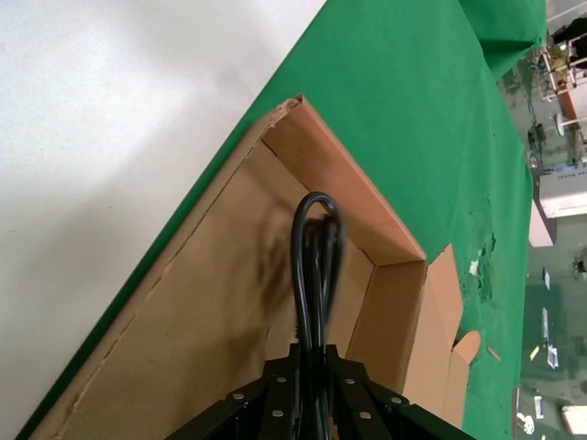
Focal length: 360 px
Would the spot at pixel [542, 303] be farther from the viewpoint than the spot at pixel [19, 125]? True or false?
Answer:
True.
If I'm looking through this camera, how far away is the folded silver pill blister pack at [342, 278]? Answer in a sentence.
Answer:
I'd need a view that shows the folded silver pill blister pack, and this one doesn't.
